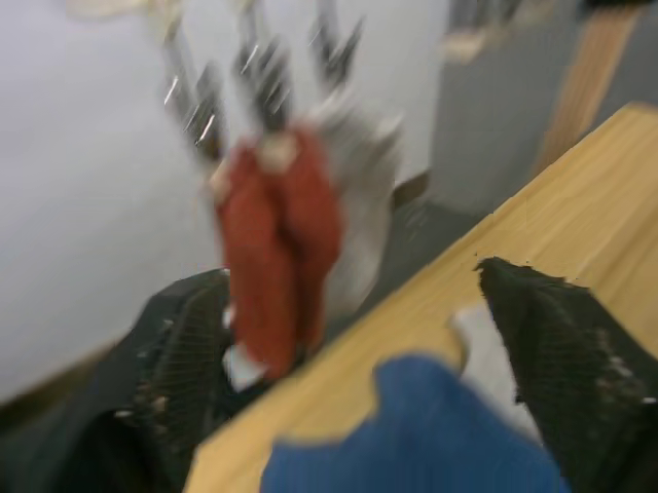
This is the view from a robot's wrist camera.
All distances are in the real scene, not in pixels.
**What's the as-the-crow-flies distance from the point at (613, 205) to the point at (510, 280)?**
Approx. 40.9 centimeters

**What's the camera depth reading for the point at (510, 280)?**
Approx. 9.1 centimeters

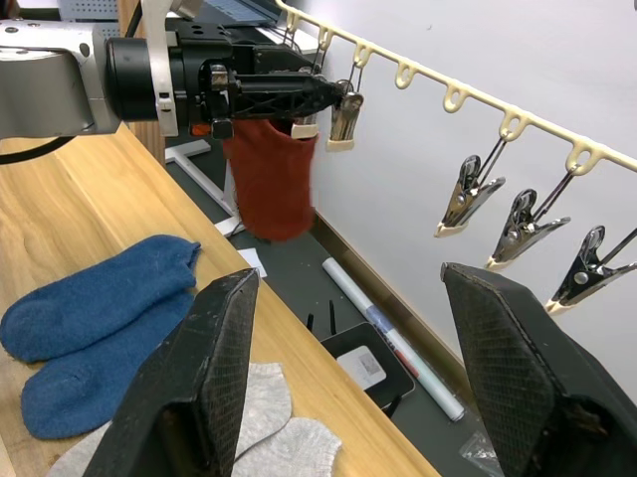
**What's the as-the-crow-flies distance from the point at (83, 75) to the point at (518, 233)?**
Approx. 28.8 centimeters

**What's the camera depth reading for the point at (518, 233)?**
Approx. 26.1 centimeters

